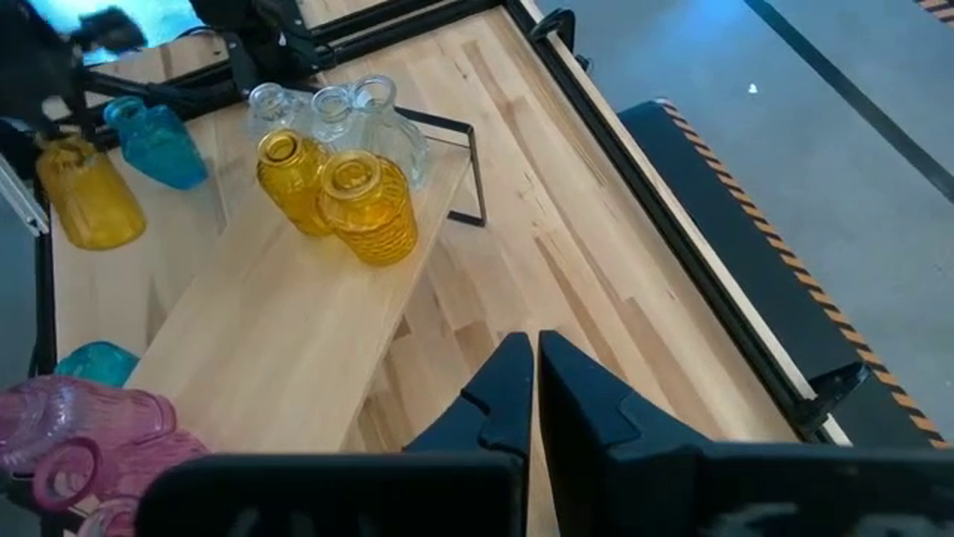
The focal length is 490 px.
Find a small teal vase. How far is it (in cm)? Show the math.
Location: (160, 151)
Edge pixels: (126, 157), (184, 127)
Apparent span = sqrt((184 - 126)^2 + (157 - 127)^2) = 65 px
Actual span ≈ 7.6 cm
Distance = focal length * actual span / apparent span = 490 * 7.6 / 65 = 57.3 cm
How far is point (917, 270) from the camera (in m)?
1.41
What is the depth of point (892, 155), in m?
1.58
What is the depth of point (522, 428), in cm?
6.4
